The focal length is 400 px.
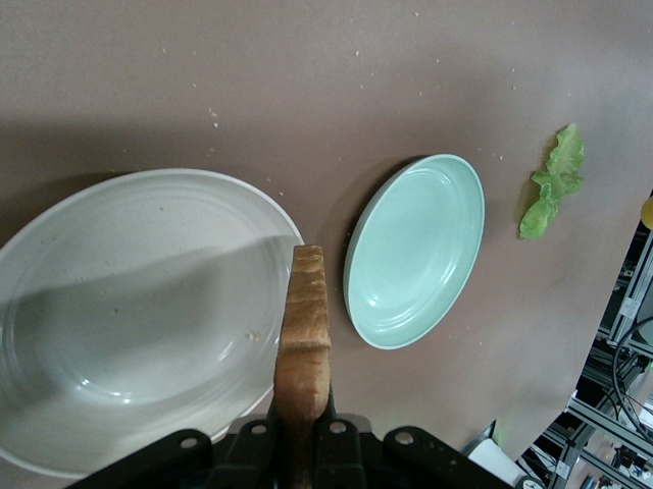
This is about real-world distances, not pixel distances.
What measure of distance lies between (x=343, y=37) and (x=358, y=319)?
23.6 centimetres

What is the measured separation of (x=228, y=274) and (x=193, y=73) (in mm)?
129

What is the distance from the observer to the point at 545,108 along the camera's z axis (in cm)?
51.2

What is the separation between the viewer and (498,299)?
616 millimetres

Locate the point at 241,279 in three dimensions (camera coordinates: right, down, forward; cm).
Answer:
(-6.4, 2.2, 28.4)

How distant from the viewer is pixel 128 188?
0.205 metres

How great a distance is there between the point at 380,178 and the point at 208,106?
0.167 m

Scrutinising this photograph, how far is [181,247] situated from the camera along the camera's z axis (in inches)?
9.74

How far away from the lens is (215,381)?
0.294m

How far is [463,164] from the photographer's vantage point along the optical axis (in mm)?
381

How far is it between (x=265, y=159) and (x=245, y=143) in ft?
0.063

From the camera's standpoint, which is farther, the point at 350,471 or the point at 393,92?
the point at 393,92

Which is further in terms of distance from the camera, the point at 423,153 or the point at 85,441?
the point at 423,153

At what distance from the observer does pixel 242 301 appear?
0.953 ft

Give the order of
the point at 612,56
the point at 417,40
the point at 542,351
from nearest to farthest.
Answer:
the point at 417,40 → the point at 612,56 → the point at 542,351

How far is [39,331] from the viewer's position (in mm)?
205

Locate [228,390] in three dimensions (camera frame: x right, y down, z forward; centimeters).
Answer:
(-7.7, 10.8, 30.0)

